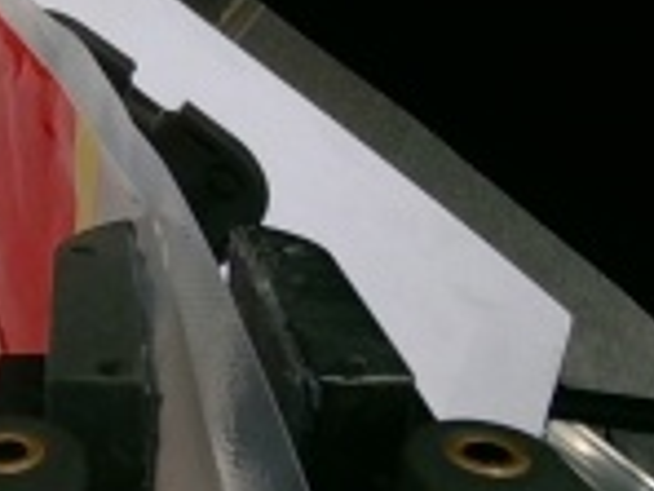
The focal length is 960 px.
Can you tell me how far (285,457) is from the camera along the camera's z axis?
8.1 cm

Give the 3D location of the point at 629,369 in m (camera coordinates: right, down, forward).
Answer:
(0.462, 0.200, 1.674)

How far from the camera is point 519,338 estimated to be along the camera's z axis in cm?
49.3

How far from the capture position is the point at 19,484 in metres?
0.067

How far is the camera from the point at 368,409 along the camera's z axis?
0.273ft

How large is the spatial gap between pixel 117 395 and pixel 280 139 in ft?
1.293

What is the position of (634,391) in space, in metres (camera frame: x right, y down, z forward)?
(0.471, 0.235, 1.678)

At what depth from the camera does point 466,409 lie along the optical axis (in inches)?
17.61

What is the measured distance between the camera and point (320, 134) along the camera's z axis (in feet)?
1.584

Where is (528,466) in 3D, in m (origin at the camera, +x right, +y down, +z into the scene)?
(0.015, 0.017, 0.078)

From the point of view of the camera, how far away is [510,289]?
0.507 meters

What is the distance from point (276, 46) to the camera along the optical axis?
1310 mm

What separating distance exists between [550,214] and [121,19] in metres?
1.004

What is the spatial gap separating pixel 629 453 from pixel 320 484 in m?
1.594

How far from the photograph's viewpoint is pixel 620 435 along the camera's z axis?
159.4cm
